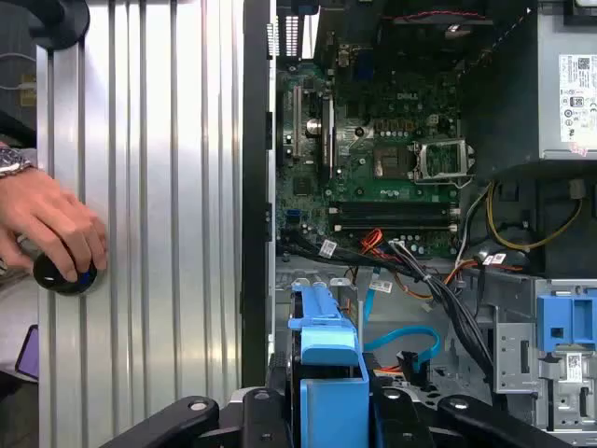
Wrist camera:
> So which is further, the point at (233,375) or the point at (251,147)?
point at (233,375)
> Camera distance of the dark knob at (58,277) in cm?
41.8
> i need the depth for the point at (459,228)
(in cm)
46.0
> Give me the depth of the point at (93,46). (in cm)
47.1
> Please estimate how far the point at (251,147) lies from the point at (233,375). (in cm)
30.9
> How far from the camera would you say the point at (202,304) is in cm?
46.9
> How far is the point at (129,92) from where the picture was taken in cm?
47.1
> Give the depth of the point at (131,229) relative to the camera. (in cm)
47.0
